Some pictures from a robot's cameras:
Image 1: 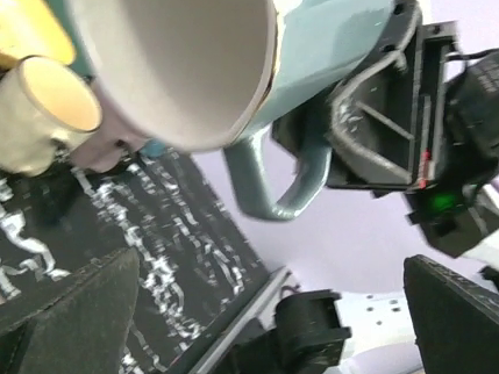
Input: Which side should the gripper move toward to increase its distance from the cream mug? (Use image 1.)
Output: right
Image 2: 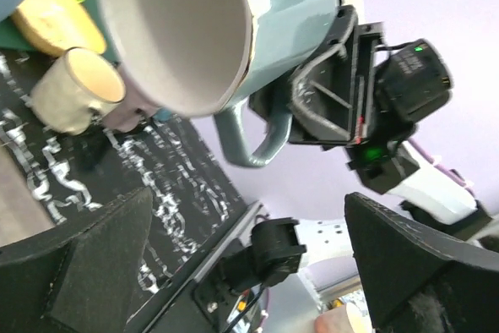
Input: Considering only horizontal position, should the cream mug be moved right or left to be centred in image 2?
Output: right
